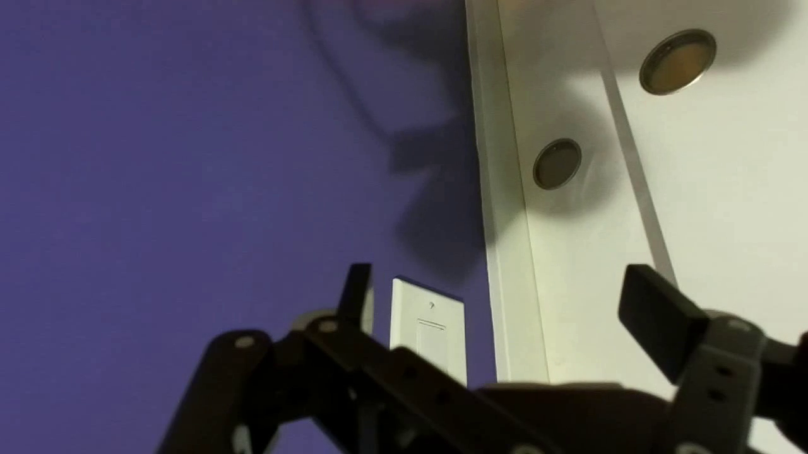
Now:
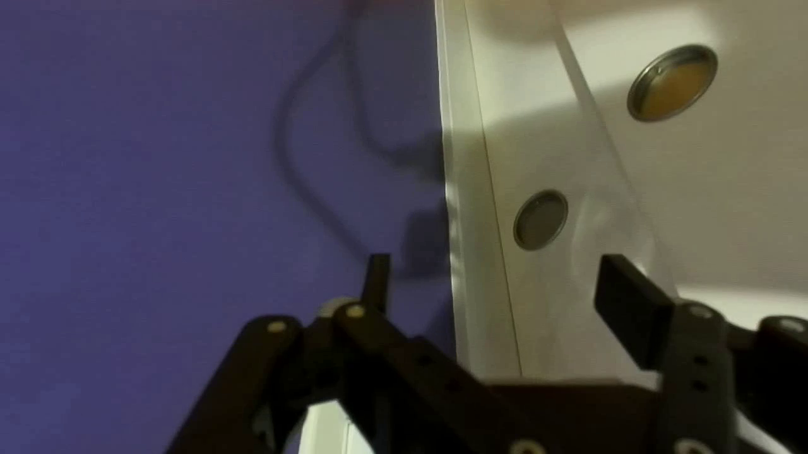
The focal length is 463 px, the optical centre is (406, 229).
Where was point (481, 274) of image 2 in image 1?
[506, 210]
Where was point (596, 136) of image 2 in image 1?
[610, 98]
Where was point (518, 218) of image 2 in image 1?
[538, 160]
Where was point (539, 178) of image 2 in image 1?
[557, 128]
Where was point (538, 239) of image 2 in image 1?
[554, 181]
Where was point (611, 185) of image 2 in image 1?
[618, 143]
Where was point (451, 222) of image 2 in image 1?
[481, 165]
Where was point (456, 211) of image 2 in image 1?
[486, 155]
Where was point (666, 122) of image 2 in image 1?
[669, 96]
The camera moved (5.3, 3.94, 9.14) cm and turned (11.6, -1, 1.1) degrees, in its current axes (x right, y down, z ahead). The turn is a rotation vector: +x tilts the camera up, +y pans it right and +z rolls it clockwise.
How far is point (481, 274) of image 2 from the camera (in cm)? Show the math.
Match in image 1: (506, 210)
Lens distortion: small
Corrected for the turn = (506, 210) rotated by (-11.6, 1, -1.1) degrees = (516, 302)
Disparity in x = 516 - 481 = 35 px
Pixels from centre = 516 - 406 = 110 px
Depth = (focal length * move right - pixels from centre * move ahead) / disparity = (463 * 5.3 - 110 * 9.14) / 35 = (2453.9 - 1005.4) / 35 = 1448.5 / 35 = 41.4 cm
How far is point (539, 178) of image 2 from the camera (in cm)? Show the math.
Match in image 1: (557, 128)
Lens distortion: small
Corrected for the turn = (557, 128) rotated by (-11.6, 1, -1.1) degrees = (561, 220)
Disparity in y = 220 - 178 = 42 px
Pixels from centre = 220 - 229 = -9 px
Depth = (focal length * move down - pixels from centre * move ahead) / disparity = (463 * 3.94 - (-9) * 9.14) / 42 = (1824.22 - (-82.26)) / 42 = 1906.48 / 42 = 45.4 cm
